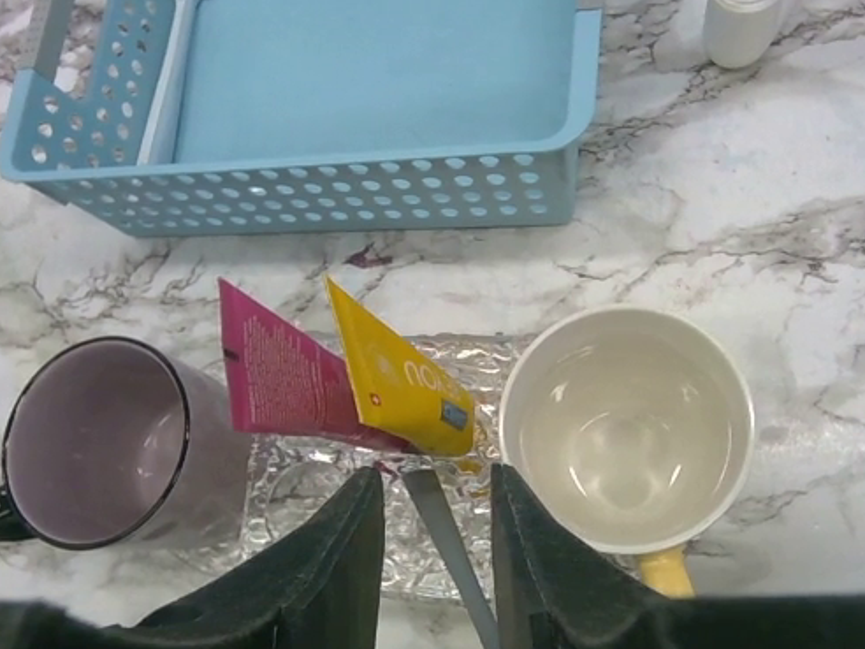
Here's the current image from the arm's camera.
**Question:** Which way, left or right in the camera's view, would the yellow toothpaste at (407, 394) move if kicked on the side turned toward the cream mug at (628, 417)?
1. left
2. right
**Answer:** 1. left

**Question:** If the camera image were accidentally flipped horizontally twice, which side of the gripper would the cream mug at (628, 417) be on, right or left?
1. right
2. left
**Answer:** 1. right

